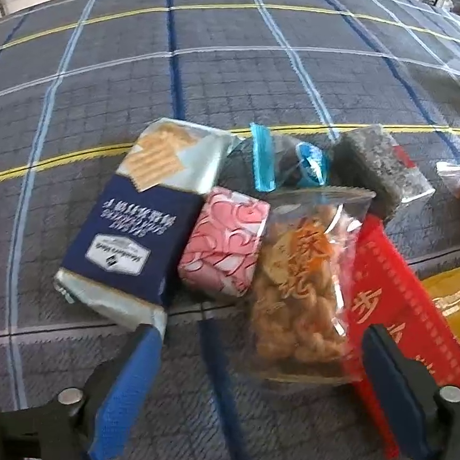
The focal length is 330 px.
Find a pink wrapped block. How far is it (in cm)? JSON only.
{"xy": [225, 242], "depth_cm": 14.0}
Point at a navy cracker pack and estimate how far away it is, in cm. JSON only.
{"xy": [142, 221], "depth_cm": 14.8}
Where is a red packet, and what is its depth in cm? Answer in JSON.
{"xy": [398, 306], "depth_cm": 13.9}
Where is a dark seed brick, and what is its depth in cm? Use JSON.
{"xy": [372, 173], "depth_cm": 17.2}
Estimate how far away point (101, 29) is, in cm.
25.7
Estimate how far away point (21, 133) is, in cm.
18.4
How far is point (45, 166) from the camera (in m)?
0.174
